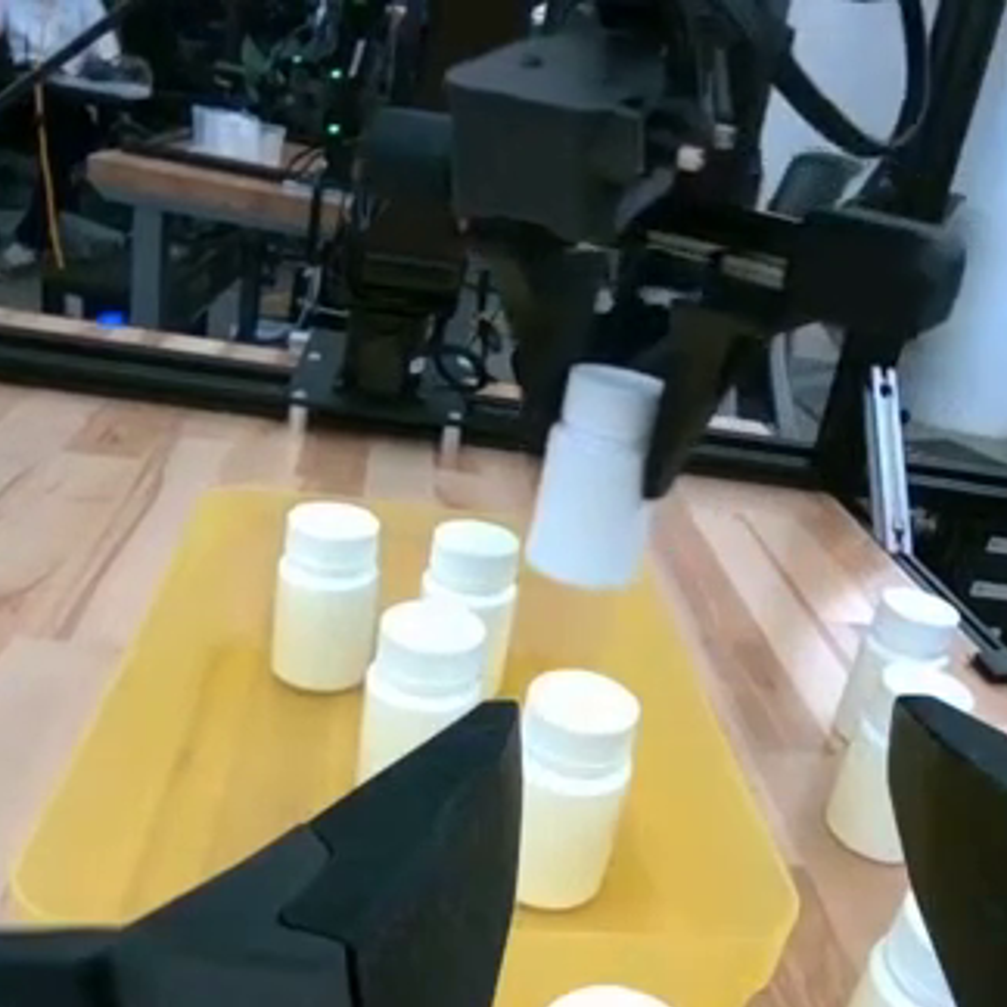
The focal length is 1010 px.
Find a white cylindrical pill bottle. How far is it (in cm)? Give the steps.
Location: (595, 477)
Edges: (578, 586), (620, 366)
Apparent size = √((620 − 578)² + (586 − 366)²) = 224 px
Actual size ≈ 7.5 cm
Distance from the camera = focal length × actual size / apparent size = 1010 × 7.5 / 224 = 33.8 cm
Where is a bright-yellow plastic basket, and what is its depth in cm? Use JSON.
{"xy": [156, 747], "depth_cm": 33.7}
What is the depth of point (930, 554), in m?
0.850
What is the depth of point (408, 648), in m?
0.324
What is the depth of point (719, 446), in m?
0.815
